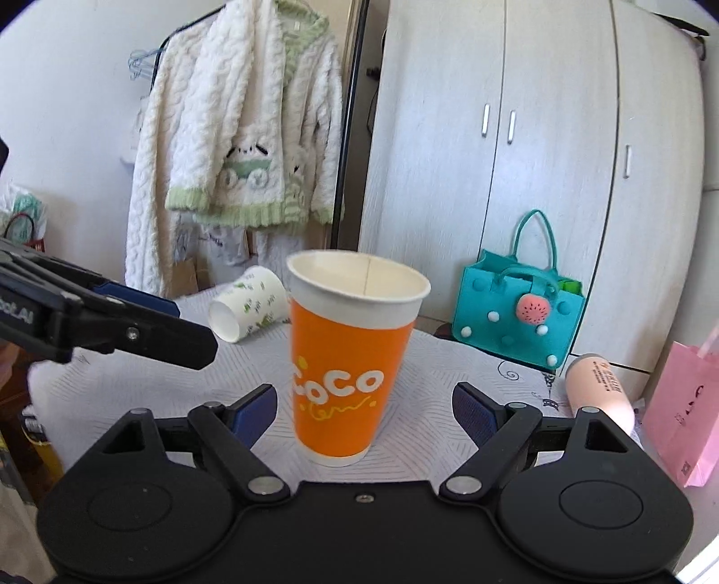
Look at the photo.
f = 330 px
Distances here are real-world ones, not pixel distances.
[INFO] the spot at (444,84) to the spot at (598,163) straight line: 0.48 metres
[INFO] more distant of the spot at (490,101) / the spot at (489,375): The spot at (490,101)
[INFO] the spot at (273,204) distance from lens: 0.73 metres
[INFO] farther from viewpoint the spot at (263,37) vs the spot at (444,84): The spot at (444,84)
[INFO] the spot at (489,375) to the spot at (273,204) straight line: 0.60 metres
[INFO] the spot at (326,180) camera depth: 0.89 metres
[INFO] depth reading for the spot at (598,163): 0.68 metres
